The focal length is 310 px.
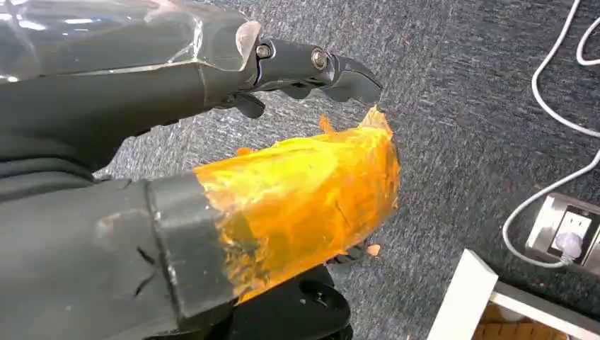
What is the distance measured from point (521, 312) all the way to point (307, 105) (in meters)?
0.515

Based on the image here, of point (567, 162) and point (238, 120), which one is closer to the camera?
point (567, 162)

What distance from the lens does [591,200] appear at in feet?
1.660

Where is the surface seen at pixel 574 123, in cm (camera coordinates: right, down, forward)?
(47.0, -8.2, 52.0)

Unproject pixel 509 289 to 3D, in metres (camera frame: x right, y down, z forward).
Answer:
(0.336, 0.189, 0.488)

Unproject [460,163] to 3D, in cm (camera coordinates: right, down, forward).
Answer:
(30.1, -1.6, 57.0)

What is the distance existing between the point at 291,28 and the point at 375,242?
1.649 ft

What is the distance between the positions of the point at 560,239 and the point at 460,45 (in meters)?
0.385

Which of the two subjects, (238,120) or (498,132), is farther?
(238,120)

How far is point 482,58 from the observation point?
1.876ft

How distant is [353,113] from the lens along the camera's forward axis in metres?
0.641

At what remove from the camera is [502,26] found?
56.5 centimetres

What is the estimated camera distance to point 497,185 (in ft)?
1.803

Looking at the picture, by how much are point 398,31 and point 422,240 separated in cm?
42.0

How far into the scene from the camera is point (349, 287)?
63.3cm

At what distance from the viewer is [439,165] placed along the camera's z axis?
581 mm

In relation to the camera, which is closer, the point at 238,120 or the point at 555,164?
the point at 555,164

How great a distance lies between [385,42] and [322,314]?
563 mm

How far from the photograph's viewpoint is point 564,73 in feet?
1.736

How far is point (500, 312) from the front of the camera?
1.717 feet

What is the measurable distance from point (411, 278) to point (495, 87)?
390 millimetres
